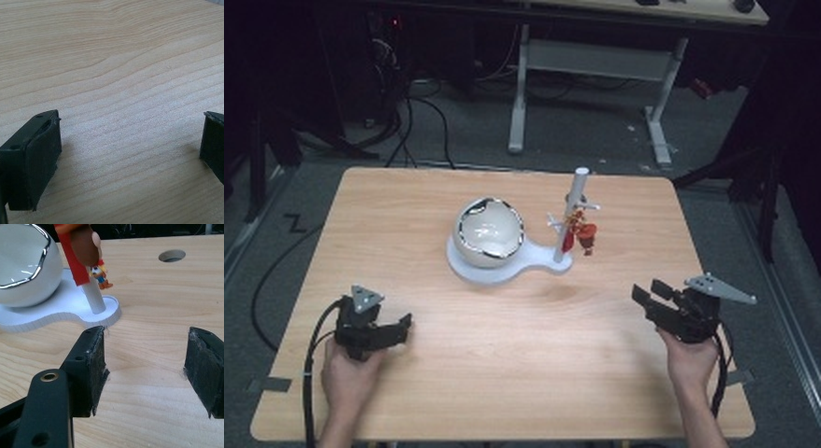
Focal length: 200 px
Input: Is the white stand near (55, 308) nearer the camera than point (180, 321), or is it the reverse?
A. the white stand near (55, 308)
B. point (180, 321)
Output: B.
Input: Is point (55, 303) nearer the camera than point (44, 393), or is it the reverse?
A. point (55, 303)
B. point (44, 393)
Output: B.
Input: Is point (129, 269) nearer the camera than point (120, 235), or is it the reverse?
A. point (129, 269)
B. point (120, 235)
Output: A.
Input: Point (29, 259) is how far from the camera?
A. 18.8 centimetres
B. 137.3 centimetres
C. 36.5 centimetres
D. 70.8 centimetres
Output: C.
